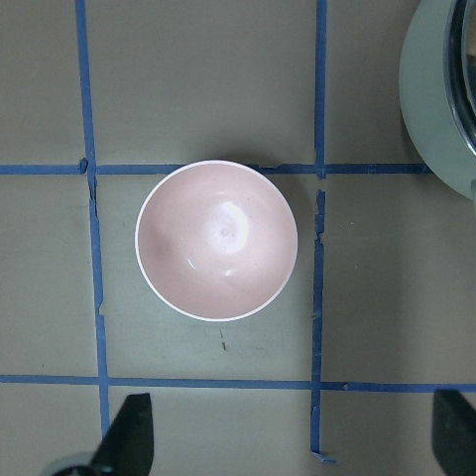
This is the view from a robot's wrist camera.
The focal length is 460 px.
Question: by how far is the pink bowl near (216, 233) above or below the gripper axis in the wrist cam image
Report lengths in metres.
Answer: Up: 0.030 m.

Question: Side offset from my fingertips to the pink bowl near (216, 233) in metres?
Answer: Left: 0.051 m.

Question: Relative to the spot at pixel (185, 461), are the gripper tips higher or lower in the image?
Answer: Higher.

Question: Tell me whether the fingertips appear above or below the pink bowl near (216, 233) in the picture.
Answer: Below.

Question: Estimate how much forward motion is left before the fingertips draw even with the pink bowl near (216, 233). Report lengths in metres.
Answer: Approx. 0.322 m.

